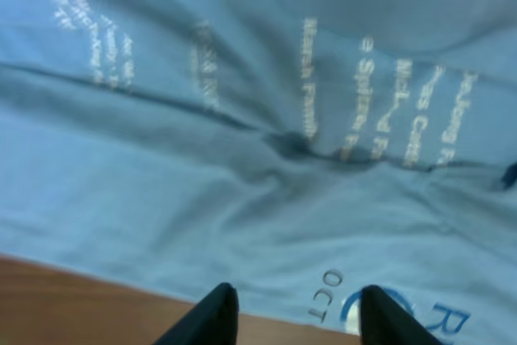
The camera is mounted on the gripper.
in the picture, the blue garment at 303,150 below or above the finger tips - above
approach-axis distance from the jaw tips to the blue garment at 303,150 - 122 mm
